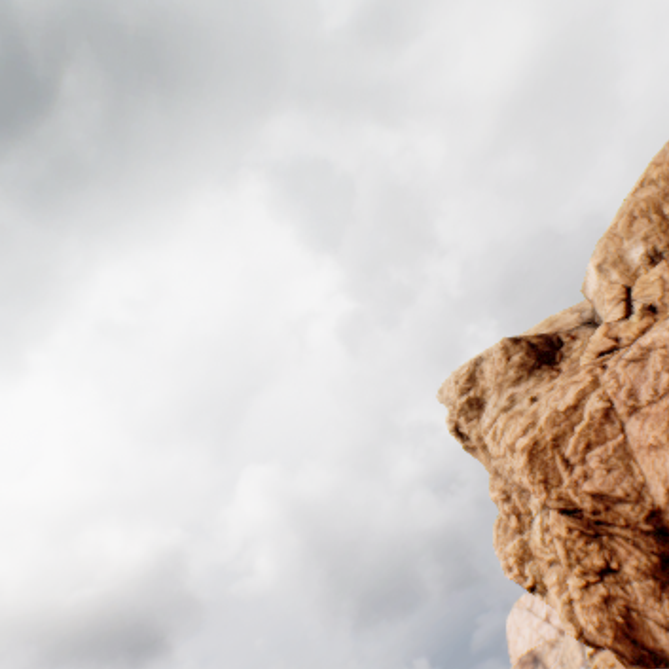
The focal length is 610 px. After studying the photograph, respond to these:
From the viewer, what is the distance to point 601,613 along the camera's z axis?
28.9m

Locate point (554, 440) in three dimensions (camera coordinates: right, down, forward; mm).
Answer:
(10495, 4787, 29500)

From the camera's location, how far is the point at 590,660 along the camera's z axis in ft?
260

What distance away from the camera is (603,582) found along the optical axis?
1130 inches

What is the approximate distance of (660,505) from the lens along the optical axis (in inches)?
1027

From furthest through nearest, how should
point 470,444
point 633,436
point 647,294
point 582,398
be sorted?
point 470,444
point 647,294
point 582,398
point 633,436

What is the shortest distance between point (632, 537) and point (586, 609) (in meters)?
4.47

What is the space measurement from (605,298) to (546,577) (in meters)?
17.0

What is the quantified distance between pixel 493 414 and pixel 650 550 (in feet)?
49.3

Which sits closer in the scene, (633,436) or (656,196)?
(633,436)

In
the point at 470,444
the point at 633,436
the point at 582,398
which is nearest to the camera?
the point at 633,436

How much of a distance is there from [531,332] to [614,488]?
21485 mm

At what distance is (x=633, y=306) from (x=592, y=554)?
14643mm

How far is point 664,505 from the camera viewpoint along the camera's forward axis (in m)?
26.0

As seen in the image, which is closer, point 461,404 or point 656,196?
point 656,196

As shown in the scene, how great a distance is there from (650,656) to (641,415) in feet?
34.5

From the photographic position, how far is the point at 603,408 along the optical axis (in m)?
28.6

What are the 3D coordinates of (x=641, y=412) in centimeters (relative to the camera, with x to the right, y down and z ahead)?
(1338, 317, 2723)

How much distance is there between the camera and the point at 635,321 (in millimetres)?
34178

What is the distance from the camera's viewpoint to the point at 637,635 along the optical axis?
2819 cm

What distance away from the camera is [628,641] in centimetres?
2844

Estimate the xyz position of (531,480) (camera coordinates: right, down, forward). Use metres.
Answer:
(9.50, 6.69, 29.79)

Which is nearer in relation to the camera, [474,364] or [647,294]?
[647,294]
